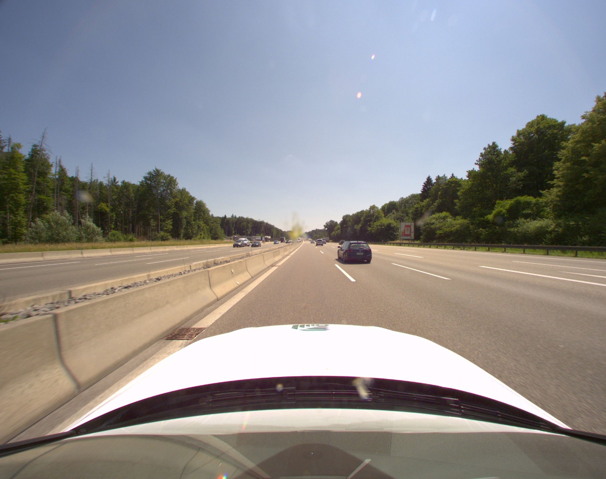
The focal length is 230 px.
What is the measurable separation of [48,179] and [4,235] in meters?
18.3

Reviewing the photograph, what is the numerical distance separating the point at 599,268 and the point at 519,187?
97.8 ft

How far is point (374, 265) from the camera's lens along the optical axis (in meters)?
13.3

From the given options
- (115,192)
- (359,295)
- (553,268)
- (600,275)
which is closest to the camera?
(359,295)

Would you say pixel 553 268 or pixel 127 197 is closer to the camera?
pixel 553 268

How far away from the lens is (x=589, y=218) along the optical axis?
67.0 ft

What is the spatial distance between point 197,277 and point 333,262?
11.4 metres

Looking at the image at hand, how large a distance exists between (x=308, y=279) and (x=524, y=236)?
29863mm

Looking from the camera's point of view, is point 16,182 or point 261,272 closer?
point 261,272

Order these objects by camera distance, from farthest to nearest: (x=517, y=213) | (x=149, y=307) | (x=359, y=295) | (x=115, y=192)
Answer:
(x=115, y=192) → (x=517, y=213) → (x=359, y=295) → (x=149, y=307)

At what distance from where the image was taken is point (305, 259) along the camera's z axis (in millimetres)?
19001

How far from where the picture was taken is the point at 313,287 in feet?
24.4

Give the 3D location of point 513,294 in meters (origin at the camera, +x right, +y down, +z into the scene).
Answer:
(5.51, 1.48, 6.06)

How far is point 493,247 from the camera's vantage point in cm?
2815

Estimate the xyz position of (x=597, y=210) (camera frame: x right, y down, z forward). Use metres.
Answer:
(28.70, -2.70, 22.44)

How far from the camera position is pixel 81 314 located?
257 centimetres

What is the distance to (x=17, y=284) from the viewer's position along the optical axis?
888cm

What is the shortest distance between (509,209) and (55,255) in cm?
5076

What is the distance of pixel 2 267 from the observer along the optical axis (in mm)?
16083

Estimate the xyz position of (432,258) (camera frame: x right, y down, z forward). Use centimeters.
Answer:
(954, 150, 1733)

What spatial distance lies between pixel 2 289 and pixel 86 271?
501 centimetres

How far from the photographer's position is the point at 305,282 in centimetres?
822

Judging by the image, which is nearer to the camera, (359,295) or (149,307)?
(149,307)
